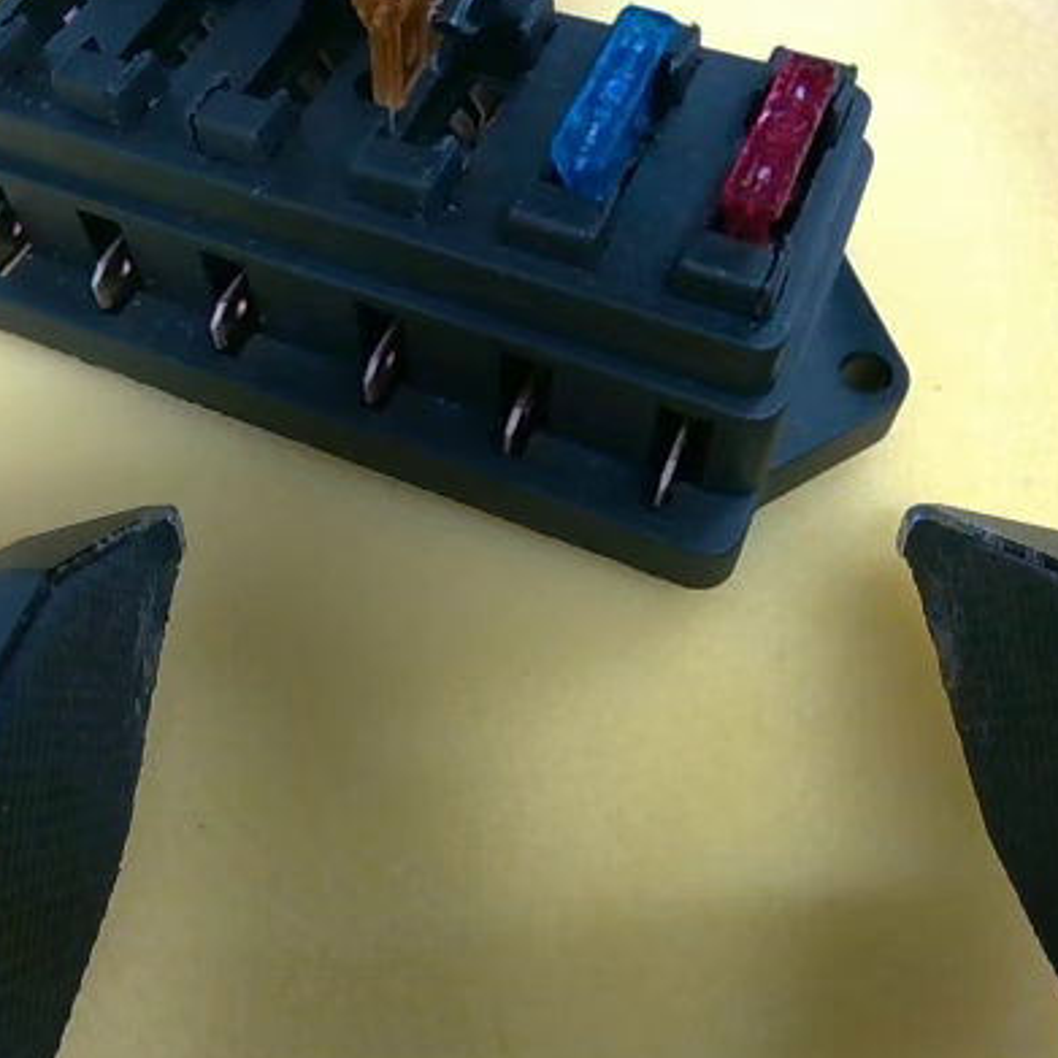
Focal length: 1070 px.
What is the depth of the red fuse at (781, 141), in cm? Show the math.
Real size: about 1.8 cm
Edge pixels: (737, 236), (820, 60)
Size in pixels = sqrt((820 - 737)^2 + (236 - 60)^2) = 195 px
Distance = focal length * real size / size in pixels = 1070 * 1.8 / 195 = 9.9 cm
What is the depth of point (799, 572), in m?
0.113
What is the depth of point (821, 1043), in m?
0.088
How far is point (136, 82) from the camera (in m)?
0.108
